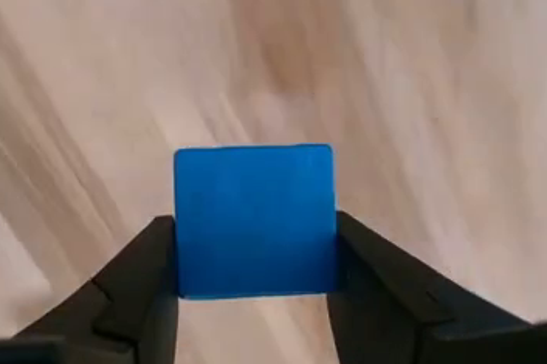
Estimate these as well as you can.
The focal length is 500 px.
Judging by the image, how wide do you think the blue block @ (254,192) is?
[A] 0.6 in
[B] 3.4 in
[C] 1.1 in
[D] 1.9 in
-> C
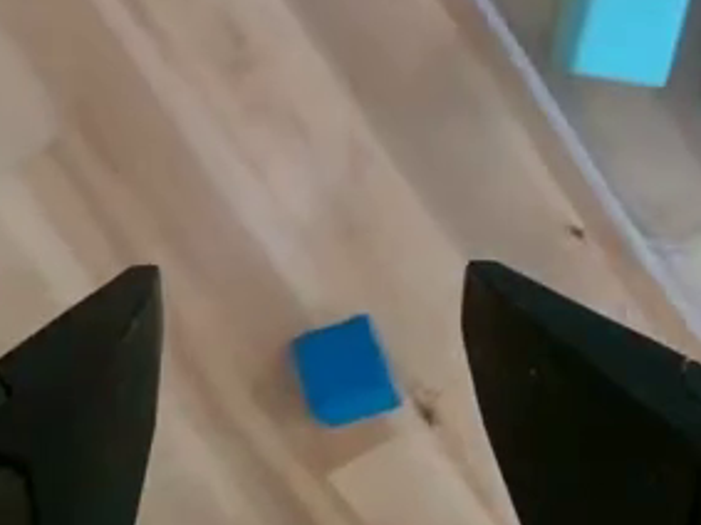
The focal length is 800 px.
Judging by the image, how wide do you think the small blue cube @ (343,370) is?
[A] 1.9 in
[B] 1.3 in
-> B
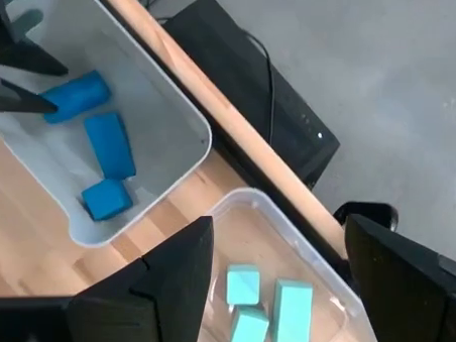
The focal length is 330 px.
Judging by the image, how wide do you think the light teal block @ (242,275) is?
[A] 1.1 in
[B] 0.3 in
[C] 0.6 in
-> A
